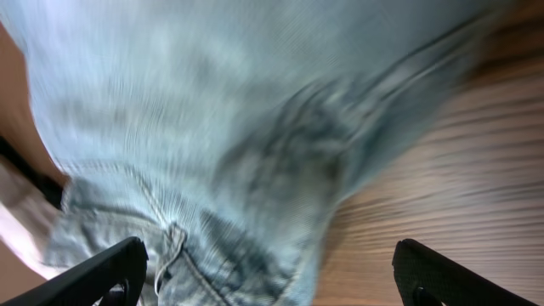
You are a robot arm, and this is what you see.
Point (285, 141) appears at a camera distance of six inches.
Looking at point (529, 97) and point (174, 89), what sits nearer the lens is point (529, 97).
The distance from the camera to point (455, 251) is six inches.
The estimated depth of point (367, 259) from the camera is seven inches.
Given point (282, 39) and point (45, 201), the farther one from the lens is point (45, 201).
